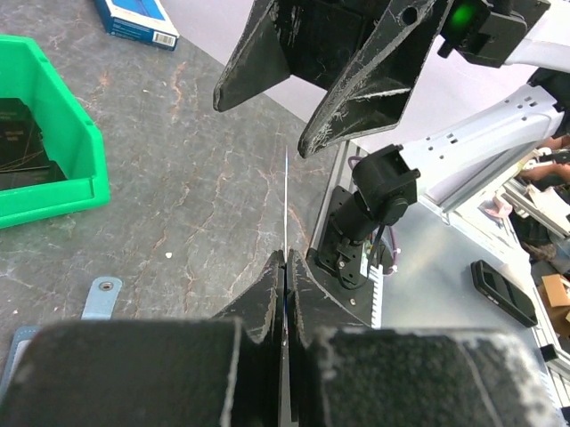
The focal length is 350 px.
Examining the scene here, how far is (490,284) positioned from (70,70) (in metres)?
0.78

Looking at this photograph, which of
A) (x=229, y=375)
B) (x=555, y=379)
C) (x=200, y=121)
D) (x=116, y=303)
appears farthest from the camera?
(x=555, y=379)

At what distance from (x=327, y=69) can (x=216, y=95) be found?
0.268 feet

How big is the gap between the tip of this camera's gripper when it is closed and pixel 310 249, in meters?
0.35

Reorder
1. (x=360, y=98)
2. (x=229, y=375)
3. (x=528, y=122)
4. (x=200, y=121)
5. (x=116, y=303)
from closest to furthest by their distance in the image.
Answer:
(x=229, y=375) < (x=360, y=98) < (x=116, y=303) < (x=528, y=122) < (x=200, y=121)

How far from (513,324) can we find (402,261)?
0.27 m

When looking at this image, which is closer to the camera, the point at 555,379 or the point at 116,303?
the point at 116,303

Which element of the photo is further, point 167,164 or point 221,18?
point 221,18

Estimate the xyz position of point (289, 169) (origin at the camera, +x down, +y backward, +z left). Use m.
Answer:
(-0.076, -0.592, 0.002)

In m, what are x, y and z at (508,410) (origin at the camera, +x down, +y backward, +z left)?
(0.016, -0.029, -0.018)

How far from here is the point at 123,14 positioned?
56.1 cm

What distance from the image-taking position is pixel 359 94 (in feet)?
0.59

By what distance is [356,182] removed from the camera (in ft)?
1.61

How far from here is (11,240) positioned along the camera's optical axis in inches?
11.68

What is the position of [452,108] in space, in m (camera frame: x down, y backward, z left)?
(-0.212, -0.690, -0.324)

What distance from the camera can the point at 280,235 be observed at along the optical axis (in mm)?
482

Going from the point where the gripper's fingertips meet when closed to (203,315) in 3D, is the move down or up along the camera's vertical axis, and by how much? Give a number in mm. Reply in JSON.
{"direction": "down", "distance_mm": 81}

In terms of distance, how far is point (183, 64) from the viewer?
2.044 feet

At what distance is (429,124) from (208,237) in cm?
53.9

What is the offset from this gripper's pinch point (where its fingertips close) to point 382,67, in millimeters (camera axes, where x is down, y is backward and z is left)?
(-101, -41, -53)

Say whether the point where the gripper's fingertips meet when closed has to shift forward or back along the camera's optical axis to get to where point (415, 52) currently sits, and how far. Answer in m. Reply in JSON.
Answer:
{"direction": "forward", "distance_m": 0.038}

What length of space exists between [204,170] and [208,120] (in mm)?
120

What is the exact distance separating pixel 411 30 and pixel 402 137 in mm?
621

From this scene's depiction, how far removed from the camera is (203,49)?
2.383ft

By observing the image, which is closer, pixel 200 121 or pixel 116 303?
pixel 116 303

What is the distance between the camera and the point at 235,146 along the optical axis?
1.817 ft

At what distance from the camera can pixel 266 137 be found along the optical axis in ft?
2.03
